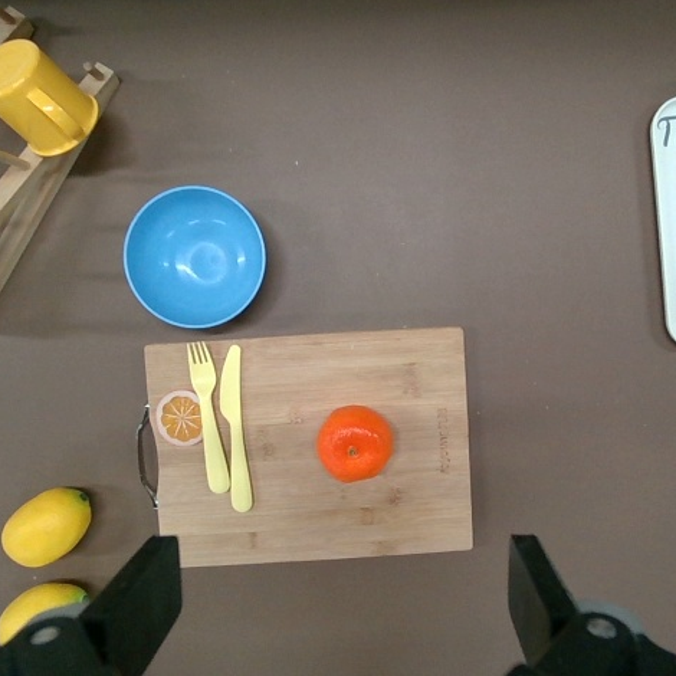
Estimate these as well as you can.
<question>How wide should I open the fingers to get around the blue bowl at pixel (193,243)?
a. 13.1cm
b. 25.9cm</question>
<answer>a</answer>
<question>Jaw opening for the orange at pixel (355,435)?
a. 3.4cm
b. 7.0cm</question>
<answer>b</answer>
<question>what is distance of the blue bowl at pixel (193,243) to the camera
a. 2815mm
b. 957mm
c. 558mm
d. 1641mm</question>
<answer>c</answer>
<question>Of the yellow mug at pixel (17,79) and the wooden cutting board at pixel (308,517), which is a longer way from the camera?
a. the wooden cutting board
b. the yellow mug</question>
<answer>a</answer>
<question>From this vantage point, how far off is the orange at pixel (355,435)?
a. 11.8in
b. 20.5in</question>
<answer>b</answer>
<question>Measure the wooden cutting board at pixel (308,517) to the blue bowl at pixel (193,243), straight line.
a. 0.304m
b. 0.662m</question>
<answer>a</answer>
